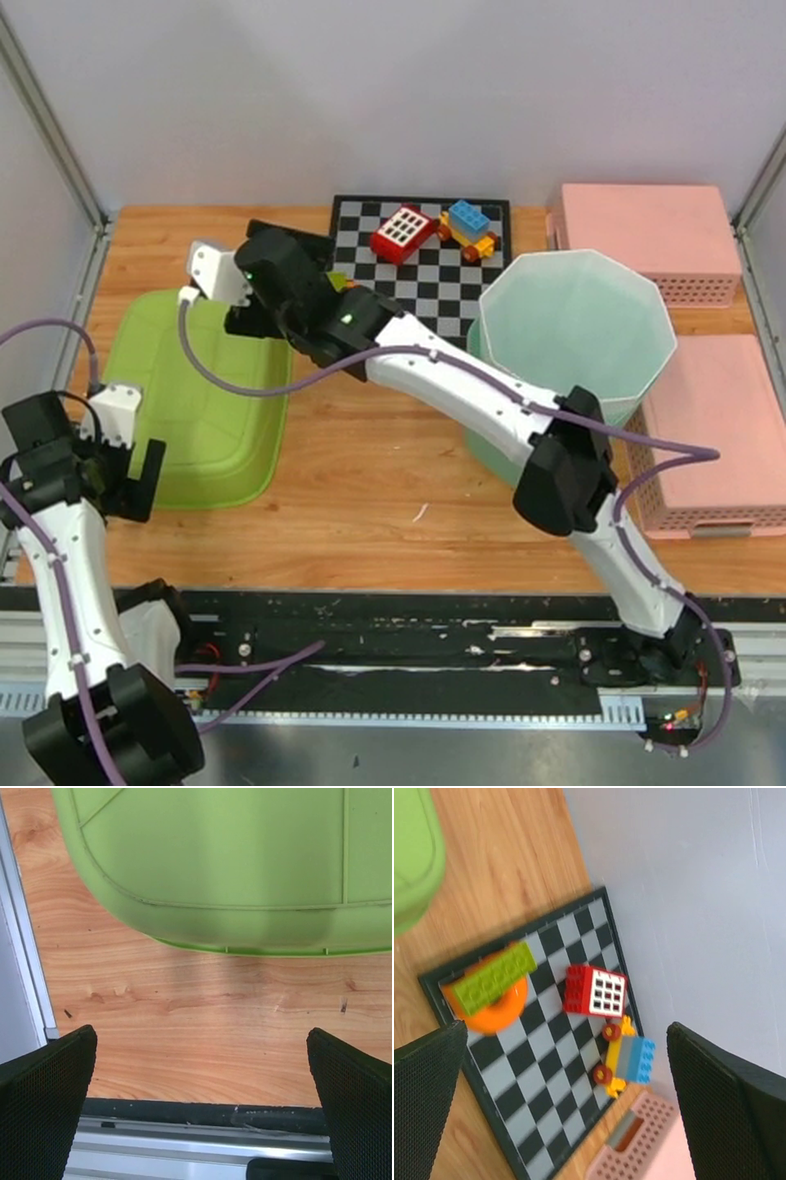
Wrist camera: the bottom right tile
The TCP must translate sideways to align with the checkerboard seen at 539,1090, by 45 millimeters left.
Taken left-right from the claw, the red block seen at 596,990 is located 27 millimeters right.
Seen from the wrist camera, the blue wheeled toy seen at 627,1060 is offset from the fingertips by 75 millimeters right.
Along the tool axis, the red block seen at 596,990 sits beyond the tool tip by 212 millimeters.
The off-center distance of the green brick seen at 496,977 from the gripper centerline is 78 millimeters left.
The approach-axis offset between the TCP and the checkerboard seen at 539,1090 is 98 millimeters.
